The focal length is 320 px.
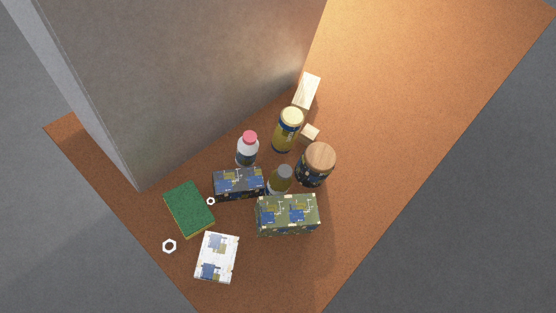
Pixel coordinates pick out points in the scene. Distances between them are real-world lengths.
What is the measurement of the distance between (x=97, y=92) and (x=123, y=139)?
0.122 m

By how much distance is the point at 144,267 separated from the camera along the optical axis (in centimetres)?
129.8

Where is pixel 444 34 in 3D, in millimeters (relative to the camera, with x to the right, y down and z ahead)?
(581, -425, 1131)

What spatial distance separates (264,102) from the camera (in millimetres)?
834

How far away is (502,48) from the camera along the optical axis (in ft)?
3.783

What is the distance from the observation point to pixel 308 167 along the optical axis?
0.701 m

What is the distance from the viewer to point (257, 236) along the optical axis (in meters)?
0.697

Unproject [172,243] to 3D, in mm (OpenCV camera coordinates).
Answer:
(-214, 175, 657)

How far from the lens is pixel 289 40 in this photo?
687 mm

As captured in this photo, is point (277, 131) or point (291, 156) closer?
point (277, 131)

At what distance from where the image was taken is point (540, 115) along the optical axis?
211.6 centimetres

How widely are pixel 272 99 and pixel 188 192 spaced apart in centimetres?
33.6

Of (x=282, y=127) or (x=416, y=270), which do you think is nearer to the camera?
(x=282, y=127)

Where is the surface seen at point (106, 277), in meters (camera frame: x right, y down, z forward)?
(-0.665, 0.470, 1.257)

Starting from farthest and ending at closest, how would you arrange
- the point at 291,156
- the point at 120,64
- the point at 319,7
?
the point at 291,156
the point at 319,7
the point at 120,64

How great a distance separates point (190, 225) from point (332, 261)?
0.312 meters

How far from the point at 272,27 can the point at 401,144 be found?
19.44 inches

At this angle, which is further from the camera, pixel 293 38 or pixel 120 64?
pixel 293 38

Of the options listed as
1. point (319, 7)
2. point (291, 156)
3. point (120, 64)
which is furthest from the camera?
point (291, 156)

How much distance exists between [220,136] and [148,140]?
24.1 centimetres

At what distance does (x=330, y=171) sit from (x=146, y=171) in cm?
38.1

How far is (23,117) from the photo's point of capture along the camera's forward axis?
4.879 ft

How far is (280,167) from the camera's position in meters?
0.636
